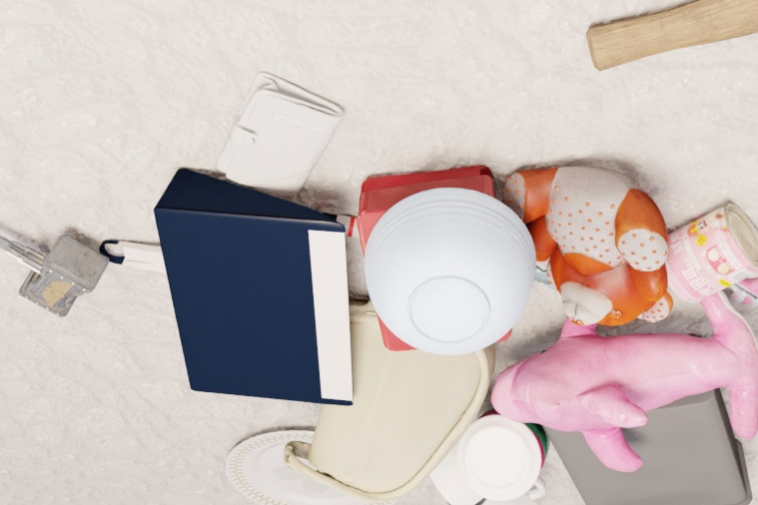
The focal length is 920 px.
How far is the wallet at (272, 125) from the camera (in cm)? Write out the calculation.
Endpoints: (302, 87), (256, 188)
True size: about 9.8 cm
Apparent size = sqrt((302 - 256)^2 + (188 - 87)^2) = 111 px
Distance = focal length * true size / apparent size = 920 * 9.8 / 111 = 81.2 cm
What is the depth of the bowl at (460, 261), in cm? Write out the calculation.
Endpoints: (363, 267), (535, 267)
True size: about 14.3 cm
Apparent size = 535 - 363 = 172 px
Distance = focal length * true size / apparent size = 920 * 14.3 / 172 = 76.5 cm
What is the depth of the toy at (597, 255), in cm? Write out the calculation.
Endpoints: (508, 205), (657, 205)
True size: about 13.4 cm
Apparent size = 657 - 508 = 149 px
Distance = focal length * true size / apparent size = 920 * 13.4 / 149 = 82.7 cm
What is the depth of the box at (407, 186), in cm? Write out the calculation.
Endpoints: (410, 172), (410, 349)
True size: about 16.3 cm
Apparent size = 349 - 172 = 177 px
Distance = focal length * true size / apparent size = 920 * 16.3 / 177 = 84.7 cm
